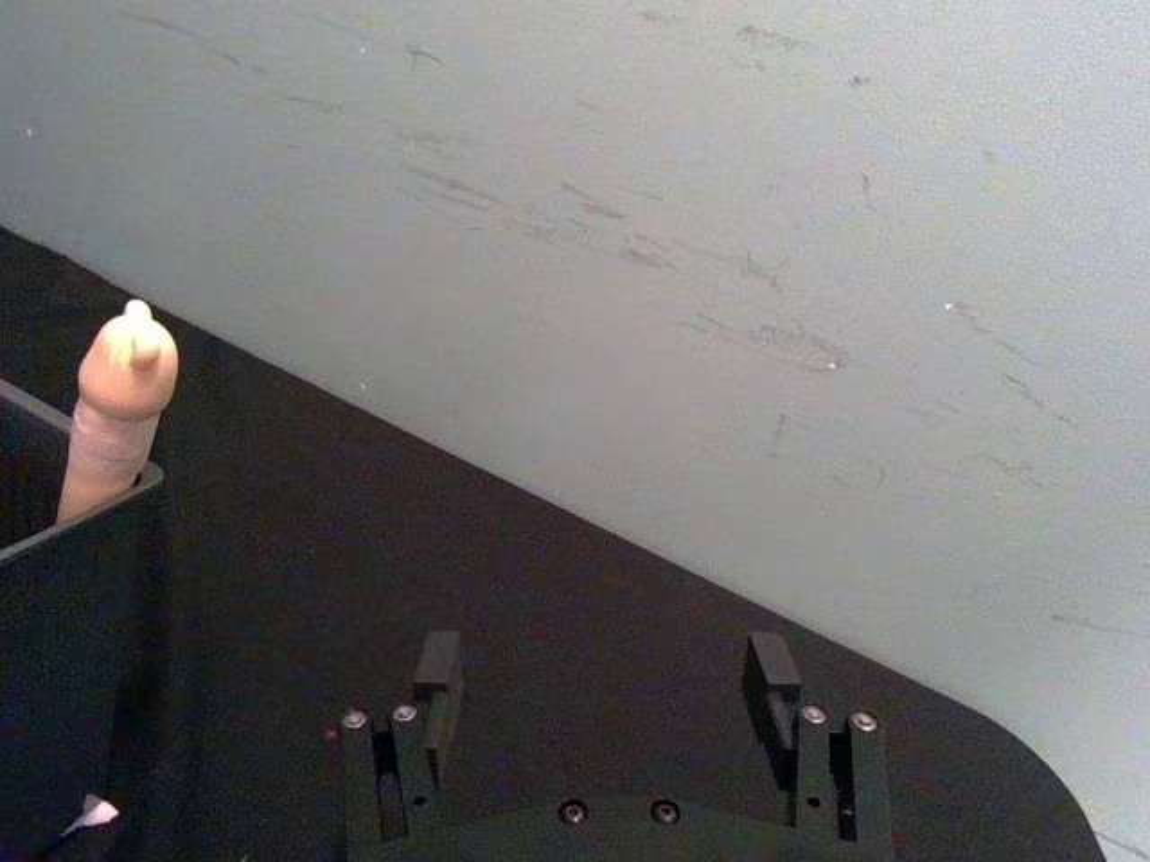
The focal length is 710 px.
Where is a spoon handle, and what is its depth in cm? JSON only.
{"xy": [124, 404], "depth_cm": 14.1}
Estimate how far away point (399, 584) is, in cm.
34.6
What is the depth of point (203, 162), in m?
0.451
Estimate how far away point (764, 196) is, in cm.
36.2
